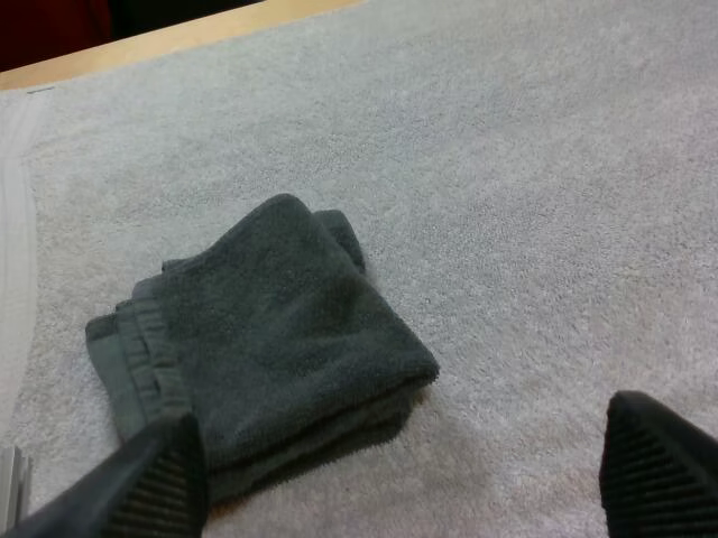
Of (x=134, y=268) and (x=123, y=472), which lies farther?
(x=134, y=268)

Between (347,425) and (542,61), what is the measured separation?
0.360 m

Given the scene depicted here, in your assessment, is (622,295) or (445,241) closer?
(622,295)

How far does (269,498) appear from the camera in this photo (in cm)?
34.0

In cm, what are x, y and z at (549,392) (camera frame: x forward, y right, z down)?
(35.5, 9.1, 5.8)

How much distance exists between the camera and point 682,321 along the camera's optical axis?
0.372 meters

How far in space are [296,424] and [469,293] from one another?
0.143m

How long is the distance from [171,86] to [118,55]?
0.097 m

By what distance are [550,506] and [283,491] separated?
129 millimetres

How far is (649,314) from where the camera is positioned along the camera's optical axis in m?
0.378

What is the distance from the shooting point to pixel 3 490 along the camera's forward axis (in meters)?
0.354

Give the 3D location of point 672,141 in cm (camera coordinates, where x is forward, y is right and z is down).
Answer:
(46.5, 20.1, -9.4)

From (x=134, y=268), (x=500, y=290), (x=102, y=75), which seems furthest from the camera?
(x=102, y=75)

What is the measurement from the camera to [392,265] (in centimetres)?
43.1

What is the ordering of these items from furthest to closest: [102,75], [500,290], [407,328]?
[102,75] > [500,290] > [407,328]

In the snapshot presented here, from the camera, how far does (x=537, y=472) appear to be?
329 mm

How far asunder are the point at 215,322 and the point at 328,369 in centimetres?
8.3

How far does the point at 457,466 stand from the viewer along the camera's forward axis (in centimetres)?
33.6

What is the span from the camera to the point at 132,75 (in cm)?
62.7

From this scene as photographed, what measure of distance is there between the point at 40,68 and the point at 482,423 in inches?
22.32

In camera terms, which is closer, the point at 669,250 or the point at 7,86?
the point at 669,250

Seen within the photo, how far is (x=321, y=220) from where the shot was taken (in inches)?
16.70

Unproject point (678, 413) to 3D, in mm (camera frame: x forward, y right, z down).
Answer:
(339, 149, 65)
